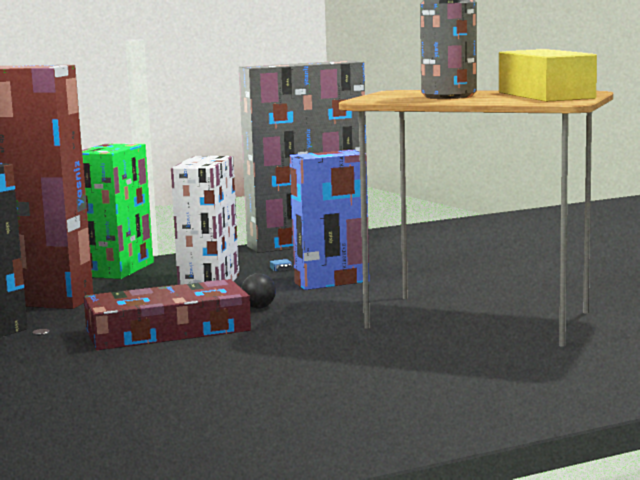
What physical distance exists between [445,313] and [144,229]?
1.627 ft

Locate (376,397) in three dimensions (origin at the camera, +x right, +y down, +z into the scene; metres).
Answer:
(0.053, 0.149, 1.086)

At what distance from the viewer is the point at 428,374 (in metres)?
1.15

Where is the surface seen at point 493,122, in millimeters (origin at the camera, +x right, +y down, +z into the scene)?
(829, -561, 5482)

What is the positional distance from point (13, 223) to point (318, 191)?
382 millimetres

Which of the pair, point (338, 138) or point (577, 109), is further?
point (338, 138)

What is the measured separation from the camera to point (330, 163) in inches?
57.57

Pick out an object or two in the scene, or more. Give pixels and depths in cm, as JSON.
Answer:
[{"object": "block", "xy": [548, 75], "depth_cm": 118.8}]

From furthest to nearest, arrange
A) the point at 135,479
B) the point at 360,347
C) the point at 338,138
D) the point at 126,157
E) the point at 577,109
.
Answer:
1. the point at 338,138
2. the point at 126,157
3. the point at 360,347
4. the point at 577,109
5. the point at 135,479

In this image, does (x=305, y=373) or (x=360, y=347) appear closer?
(x=305, y=373)

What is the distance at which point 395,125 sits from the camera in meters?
6.20

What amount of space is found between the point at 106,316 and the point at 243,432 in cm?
30.8

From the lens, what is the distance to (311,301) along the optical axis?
1428mm

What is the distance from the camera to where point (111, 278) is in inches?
62.16

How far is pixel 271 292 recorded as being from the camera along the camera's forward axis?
4.560 feet

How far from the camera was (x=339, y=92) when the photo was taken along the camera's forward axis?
170.0 cm

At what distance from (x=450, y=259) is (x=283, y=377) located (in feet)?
1.75

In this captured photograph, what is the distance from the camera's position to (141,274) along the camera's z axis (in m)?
1.60
